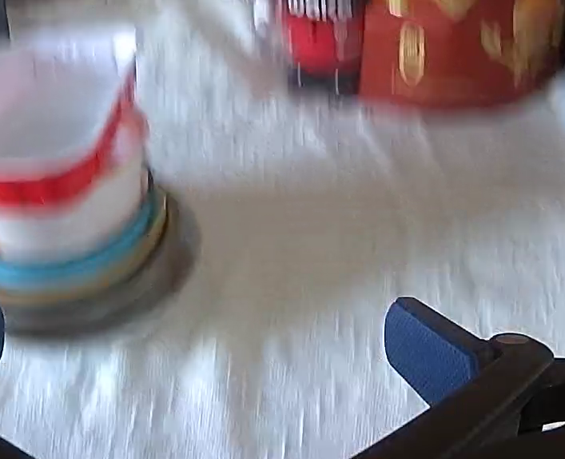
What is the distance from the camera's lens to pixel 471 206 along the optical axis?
51.3 centimetres

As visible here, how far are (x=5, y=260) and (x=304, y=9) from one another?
0.381 m

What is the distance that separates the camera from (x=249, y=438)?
347 millimetres

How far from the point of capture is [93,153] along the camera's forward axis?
304mm

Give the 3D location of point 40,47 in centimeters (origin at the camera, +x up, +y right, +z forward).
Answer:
(12.8, -17.1, 38.5)

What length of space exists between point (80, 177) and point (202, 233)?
7.47 inches

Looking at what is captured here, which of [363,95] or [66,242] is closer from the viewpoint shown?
[66,242]

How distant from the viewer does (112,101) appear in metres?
0.325

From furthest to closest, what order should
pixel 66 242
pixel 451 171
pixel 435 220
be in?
1. pixel 451 171
2. pixel 435 220
3. pixel 66 242

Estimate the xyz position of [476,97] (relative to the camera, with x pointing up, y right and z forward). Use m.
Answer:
(0.132, 0.206, 0.592)

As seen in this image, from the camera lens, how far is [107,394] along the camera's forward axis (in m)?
0.365

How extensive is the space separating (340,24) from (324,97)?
99 millimetres

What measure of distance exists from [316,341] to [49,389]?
0.182m

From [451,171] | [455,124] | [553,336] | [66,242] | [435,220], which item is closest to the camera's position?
[66,242]

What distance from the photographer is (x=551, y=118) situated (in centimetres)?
61.1

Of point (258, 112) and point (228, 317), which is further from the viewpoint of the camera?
point (258, 112)

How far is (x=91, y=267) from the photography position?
34.7 cm

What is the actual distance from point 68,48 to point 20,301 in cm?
17.9

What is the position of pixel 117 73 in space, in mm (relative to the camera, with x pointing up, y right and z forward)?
(97, -102, 353)

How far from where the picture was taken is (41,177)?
291 mm

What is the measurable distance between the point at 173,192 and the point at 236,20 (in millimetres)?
251

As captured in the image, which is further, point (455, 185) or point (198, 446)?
point (455, 185)

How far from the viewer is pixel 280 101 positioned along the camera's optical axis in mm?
637
